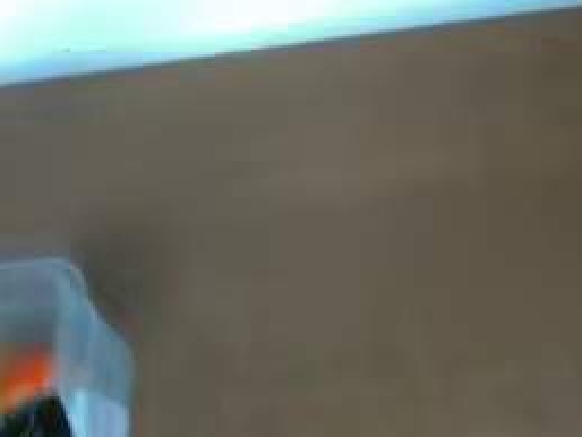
### What's the distance to point (311, 270) from the camera position in metres? Roughly is fine.
0.49 m

### Quick one: depth of point (476, 134) in metres? Roughly is fine.
0.51 m

### What's the 3D distance point (243, 62) to point (476, 134) in metres? Roughly is fine.
0.20 m

### Say the depth of point (272, 200). Measure in metres. Roughly is fine.
0.52 m

### How far does point (467, 195) lie from the point of view of this shot in metres? Roughly is fine.
0.49 m

### distance camera point (123, 406)
Measure in metres. Roughly is fine.
0.46 m

### Between point (467, 195) and point (272, 200), how far is it in metres? Roughly is fine.
0.13 m

### If I drew a straight line from point (123, 406) to point (553, 87), how long would it be in metres? Roughly is fine.
0.35 m

